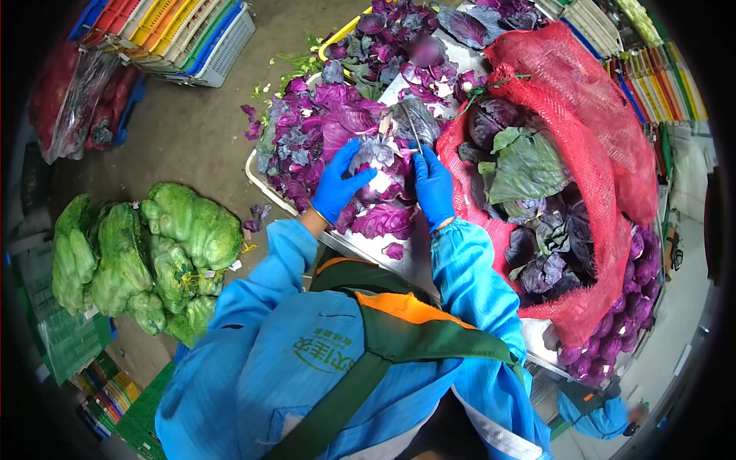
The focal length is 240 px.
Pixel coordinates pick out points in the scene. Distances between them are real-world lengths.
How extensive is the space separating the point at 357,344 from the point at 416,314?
8.5 cm

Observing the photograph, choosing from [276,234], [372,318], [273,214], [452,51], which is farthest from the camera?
[273,214]

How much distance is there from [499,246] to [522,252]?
0.082 meters

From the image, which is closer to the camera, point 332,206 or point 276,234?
point 276,234

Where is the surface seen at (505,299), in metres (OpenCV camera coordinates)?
(0.218, 0.113, 0.306)

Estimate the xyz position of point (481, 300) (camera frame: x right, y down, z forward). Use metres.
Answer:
(0.176, 0.111, 0.312)

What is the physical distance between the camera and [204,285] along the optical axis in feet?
3.804

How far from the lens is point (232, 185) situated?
1.263 meters

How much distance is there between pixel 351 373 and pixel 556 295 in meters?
0.533

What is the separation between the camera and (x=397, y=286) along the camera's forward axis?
0.411 metres

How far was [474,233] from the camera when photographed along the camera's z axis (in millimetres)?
344

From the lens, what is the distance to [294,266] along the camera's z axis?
0.362 metres

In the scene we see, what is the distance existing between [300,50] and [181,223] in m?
1.218

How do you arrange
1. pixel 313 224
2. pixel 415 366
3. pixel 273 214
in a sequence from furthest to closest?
1. pixel 273 214
2. pixel 313 224
3. pixel 415 366

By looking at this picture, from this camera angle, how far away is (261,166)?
965 mm

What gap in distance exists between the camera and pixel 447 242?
34.1cm

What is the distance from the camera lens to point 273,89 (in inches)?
45.06

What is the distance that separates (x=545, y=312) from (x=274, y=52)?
67.97 inches

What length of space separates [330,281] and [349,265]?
0.059m

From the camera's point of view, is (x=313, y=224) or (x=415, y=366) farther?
(x=313, y=224)

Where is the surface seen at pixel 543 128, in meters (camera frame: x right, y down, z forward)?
(0.313, -0.173, 0.297)

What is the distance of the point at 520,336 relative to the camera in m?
0.263

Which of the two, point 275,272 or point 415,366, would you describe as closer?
point 415,366
